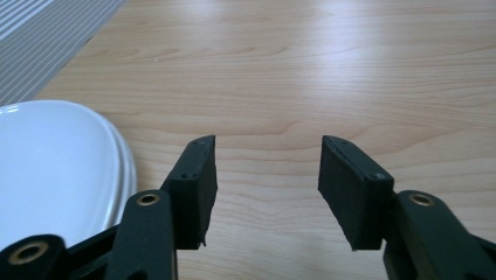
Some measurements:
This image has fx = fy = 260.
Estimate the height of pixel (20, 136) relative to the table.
Measured up from the table, pixel (20, 136) is at 19 mm.
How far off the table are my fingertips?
To bring its tips level with the table, the hand must descend 55 mm.
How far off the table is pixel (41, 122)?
Relative to the table, the height of pixel (41, 122) is 22 mm.
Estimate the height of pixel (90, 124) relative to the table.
Measured up from the table, pixel (90, 124) is at 22 mm.
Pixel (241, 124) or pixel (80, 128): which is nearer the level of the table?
Of pixel (241, 124) and pixel (80, 128), pixel (241, 124) is lower.
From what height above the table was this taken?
The lens's height over the table is 148 mm.
